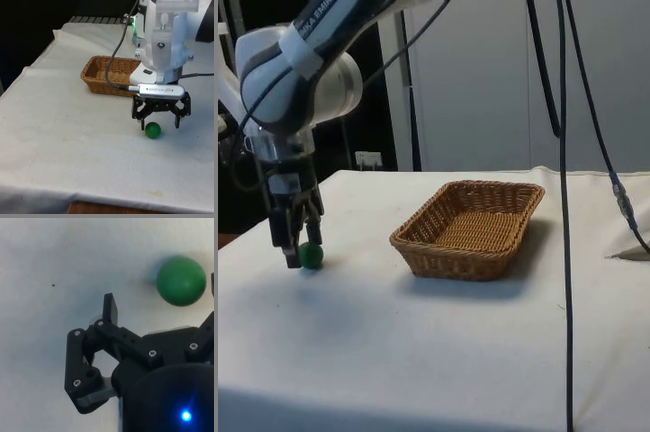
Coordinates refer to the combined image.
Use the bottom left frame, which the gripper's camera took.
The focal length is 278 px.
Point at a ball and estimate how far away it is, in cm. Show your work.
Position in the image: (181, 281)
Endpoints: (157, 272), (204, 290)
Apparent size = √((204 - 157)² + (290 - 272)²) = 50 px
Actual size ≈ 4.4 cm
Distance from the camera = focal length × actual size / apparent size = 278 × 4.4 / 50 = 24.5 cm
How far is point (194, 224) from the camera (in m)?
0.233
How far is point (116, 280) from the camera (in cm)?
27.2
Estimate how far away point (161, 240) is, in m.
0.244
